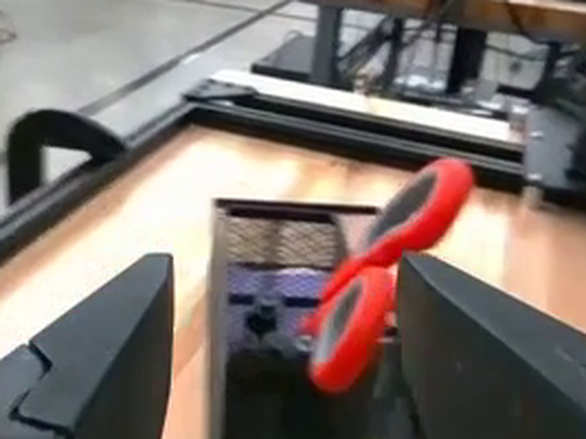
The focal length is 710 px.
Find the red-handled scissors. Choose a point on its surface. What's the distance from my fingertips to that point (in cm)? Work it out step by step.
Where the fingertips would meet: at (296, 290), depth ≈ 11.0 cm
Red-handled scissors: at (345, 325), depth ≈ 19.8 cm
Forward = object depth − fingertip depth = 19.8 − 11.0 = 8.8 cm
Right of the fingertips ≈ 2.2 cm
Down from the fingertips ≈ 2.6 cm
Distance = √(forward² + right² + down²) = √(8.8² + 2.2² + 2.6²) = 9.4 cm
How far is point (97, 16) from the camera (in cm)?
429.4
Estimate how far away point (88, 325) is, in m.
0.079
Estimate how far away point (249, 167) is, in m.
0.604
